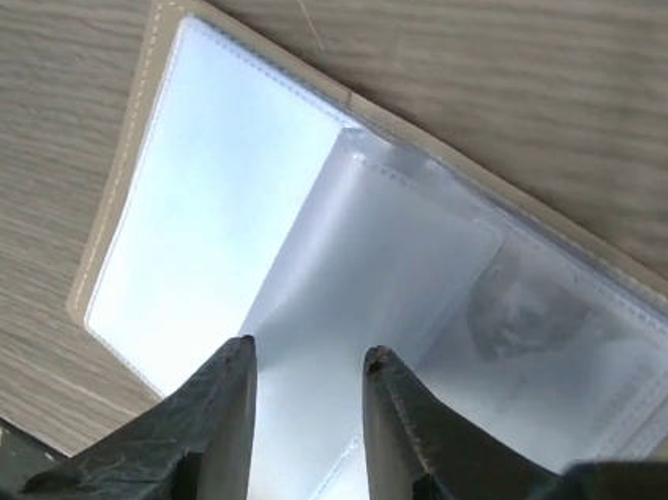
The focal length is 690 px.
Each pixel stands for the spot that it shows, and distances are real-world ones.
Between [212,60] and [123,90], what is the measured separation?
0.033 meters

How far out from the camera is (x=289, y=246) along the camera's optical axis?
16.4cm

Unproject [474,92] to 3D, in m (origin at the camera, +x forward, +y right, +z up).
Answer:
(0.142, 0.029, 0.032)

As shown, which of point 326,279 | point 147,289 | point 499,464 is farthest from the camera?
point 147,289

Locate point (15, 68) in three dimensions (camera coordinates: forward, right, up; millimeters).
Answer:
(206, -97, 55)

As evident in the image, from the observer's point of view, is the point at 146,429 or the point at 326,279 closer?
the point at 146,429

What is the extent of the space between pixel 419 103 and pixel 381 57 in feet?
0.043

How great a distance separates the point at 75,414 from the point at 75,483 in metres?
0.168

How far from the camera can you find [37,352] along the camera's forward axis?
0.229m

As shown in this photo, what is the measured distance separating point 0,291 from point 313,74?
0.143 m

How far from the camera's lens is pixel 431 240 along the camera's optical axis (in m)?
0.146

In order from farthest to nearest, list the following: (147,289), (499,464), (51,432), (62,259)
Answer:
(51,432)
(62,259)
(147,289)
(499,464)

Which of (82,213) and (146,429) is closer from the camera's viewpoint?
(146,429)

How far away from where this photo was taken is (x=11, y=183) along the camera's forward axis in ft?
0.713

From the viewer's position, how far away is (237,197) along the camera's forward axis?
17.1cm

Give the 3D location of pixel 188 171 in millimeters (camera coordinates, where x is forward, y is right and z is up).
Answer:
(178, -38, 20)

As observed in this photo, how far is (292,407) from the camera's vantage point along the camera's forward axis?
17.0 cm

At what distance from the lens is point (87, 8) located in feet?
0.616

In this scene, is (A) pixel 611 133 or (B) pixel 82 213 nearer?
(A) pixel 611 133

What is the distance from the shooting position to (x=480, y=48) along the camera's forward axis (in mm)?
140

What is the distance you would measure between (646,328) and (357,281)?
60 mm

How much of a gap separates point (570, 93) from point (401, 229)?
0.141ft

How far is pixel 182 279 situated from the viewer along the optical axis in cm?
18.5
